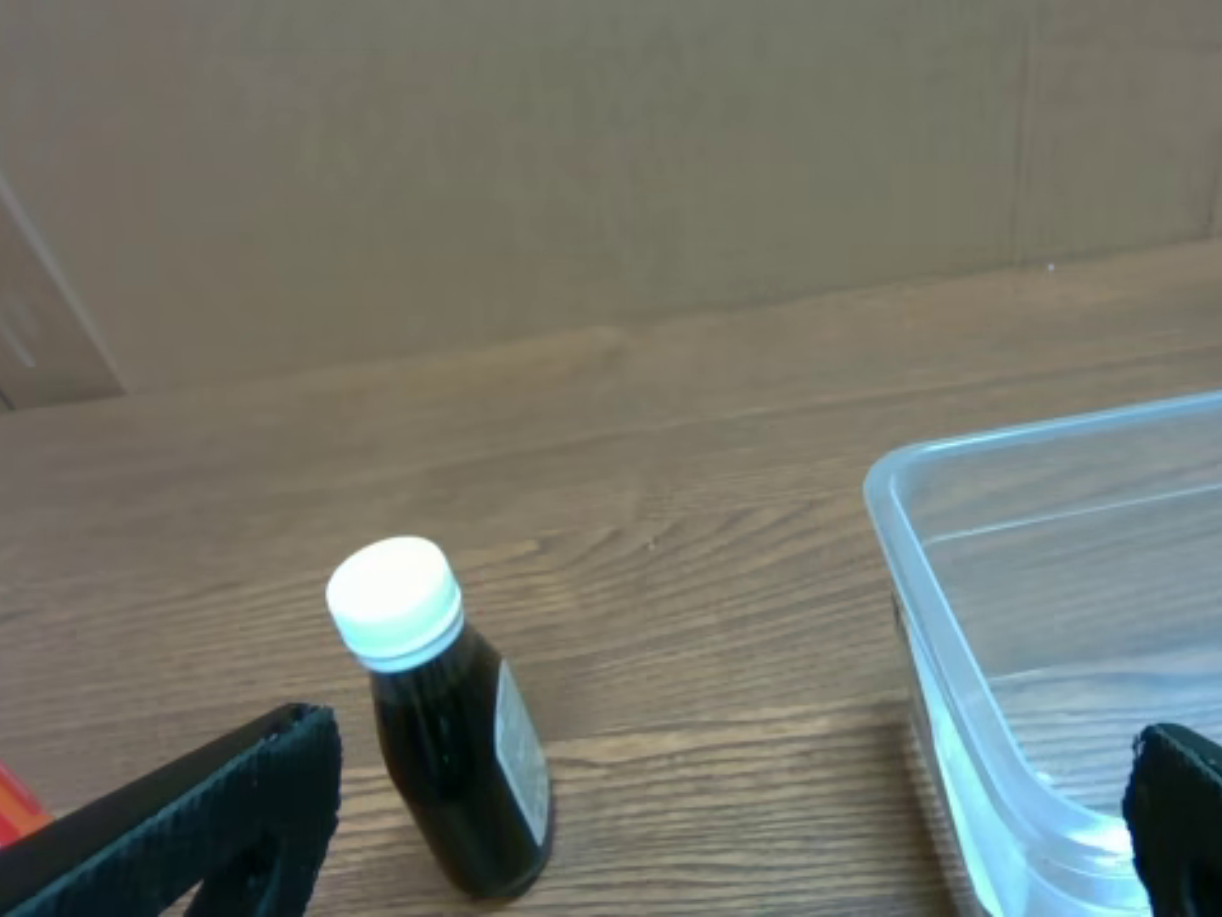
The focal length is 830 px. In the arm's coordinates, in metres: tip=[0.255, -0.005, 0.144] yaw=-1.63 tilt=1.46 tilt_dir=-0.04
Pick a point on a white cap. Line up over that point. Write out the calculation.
White cap: at (390, 589)
Where the gripper would land: below the picture
Error right in the picture ≈ -0.090 m
Error up in the picture ≈ 0.091 m
Picture right, in the arm's axes = (cos(yaw), sin(yaw)) = (cos(-1.63), sin(-1.63)) = (-0.059, -0.998)
Picture up, in the arm's axes = (-sin(yaw), cos(yaw)) = (0.998, -0.059)
Move = error right * picture right + error up * picture up = -0.090 * (-0.059, -0.998) + 0.091 * (0.998, -0.059) = (0.096, 0.084) m
New position = tip + move = (0.255, -0.005) + (0.096, 0.084) = (0.351, 0.079) m
Distance to move = sqrt(0.096^2 + 0.084^2) = 0.128 m
Lined up before moving (within 0.02 m)? 0.128 >= 0.02, so no
